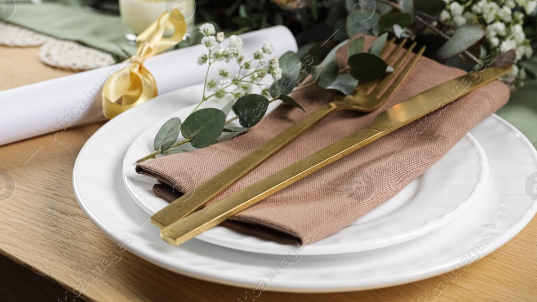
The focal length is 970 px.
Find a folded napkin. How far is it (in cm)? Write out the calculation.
Position in the image: (338, 178)
Endpoints: (159, 196), (507, 97)
Size in pixels = √((507 - 159)² + (196 - 97)²) = 362 px
Actual size ≈ 19.9 cm
Depth = focal length × actual size / size in pixels = 970 × 19.9 / 362 = 53.3 cm
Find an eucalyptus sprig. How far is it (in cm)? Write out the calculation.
Position in the image: (255, 82)
Endpoints: (136, 162), (385, 43)
Size in pixels = √((385 - 136)² + (162 - 43)²) = 276 px
Actual size ≈ 17.1 cm
Depth = focal length × actual size / size in pixels = 970 × 17.1 / 276 = 60.1 cm
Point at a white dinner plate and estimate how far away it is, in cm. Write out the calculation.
Position in the image: (296, 266)
Endpoints: (80, 205), (526, 223)
Size in pixels = √((526 - 80)² + (223 - 205)²) = 446 px
Actual size ≈ 22.7 cm
Depth = focal length × actual size / size in pixels = 970 × 22.7 / 446 = 49.4 cm
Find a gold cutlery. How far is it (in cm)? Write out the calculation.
Position in the image: (330, 153)
Endpoints: (166, 239), (508, 66)
Size in pixels = √((508 - 166)² + (239 - 66)²) = 383 px
Actual size ≈ 21.1 cm
Depth = focal length × actual size / size in pixels = 970 × 21.1 / 383 = 53.4 cm
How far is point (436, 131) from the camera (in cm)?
56.1
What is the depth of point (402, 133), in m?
0.568
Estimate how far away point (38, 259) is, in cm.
50.8
